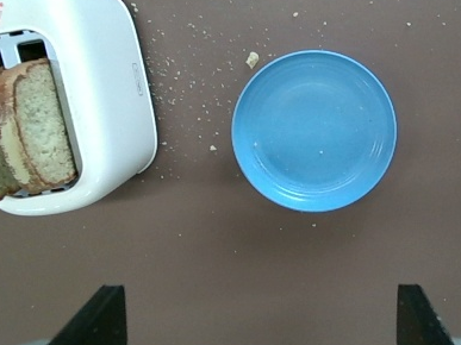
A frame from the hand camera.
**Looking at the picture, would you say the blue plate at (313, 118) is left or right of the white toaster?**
right

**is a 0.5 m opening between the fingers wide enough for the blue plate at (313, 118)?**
yes

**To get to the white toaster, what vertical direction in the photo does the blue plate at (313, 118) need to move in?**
up

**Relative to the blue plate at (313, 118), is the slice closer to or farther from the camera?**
closer

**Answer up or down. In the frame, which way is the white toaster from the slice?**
up

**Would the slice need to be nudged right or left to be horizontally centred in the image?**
right

